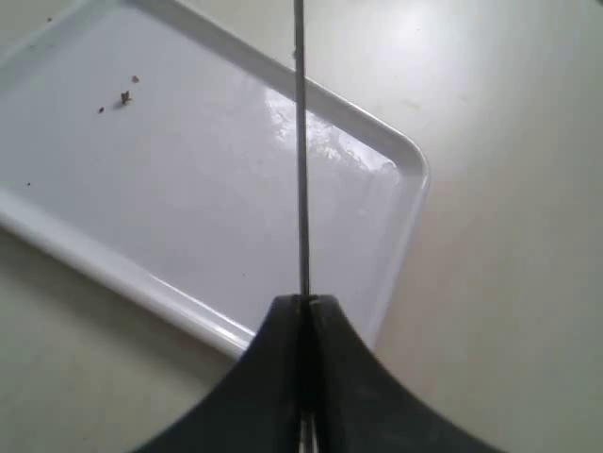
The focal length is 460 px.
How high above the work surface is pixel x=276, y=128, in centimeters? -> about 0.0 cm
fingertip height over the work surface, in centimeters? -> about 12.8 cm
